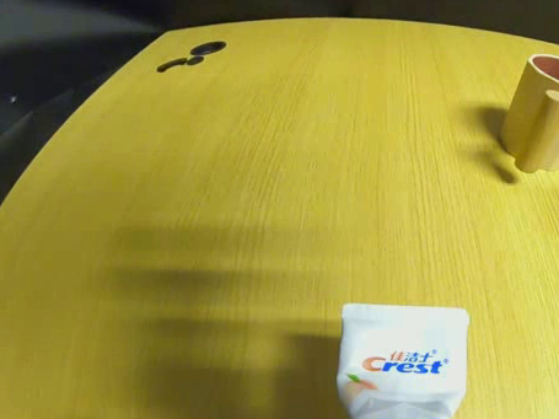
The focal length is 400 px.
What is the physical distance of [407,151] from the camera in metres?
0.344

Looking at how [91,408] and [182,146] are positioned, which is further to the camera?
[182,146]

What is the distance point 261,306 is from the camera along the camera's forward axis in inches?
9.94

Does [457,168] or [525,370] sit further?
[457,168]

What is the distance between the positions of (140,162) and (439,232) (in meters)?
0.289

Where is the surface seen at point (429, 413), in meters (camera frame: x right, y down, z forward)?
(0.045, 0.075, 0.104)

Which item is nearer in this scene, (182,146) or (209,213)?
(209,213)

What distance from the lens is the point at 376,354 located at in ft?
0.405

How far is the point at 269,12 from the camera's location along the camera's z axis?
0.605 m

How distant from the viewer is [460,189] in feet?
0.998

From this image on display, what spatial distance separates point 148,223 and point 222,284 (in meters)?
0.100

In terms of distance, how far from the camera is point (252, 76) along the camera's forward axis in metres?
0.471

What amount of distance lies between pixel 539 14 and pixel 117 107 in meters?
0.652

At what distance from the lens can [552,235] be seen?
0.853 ft

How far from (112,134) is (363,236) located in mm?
322

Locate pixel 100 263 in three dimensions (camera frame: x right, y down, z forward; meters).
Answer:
(-0.151, 0.042, 0.299)

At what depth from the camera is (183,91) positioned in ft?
1.527
